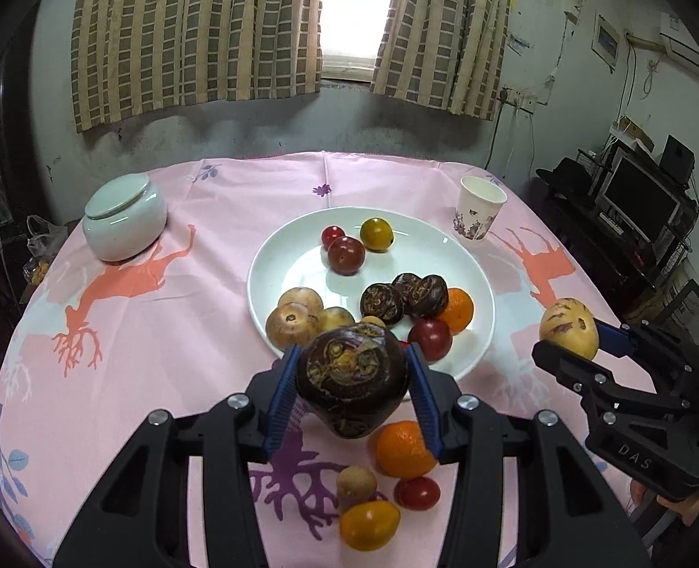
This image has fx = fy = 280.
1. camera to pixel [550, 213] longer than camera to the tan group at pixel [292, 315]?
Yes
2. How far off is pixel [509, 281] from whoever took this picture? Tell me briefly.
The depth is 13.1 inches.
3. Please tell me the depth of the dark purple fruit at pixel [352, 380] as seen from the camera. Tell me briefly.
Depth: 3.6 inches.
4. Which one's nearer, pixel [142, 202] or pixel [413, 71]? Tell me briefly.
Closer: pixel [142, 202]
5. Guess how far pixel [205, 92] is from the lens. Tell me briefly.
It's 23.4 inches away.
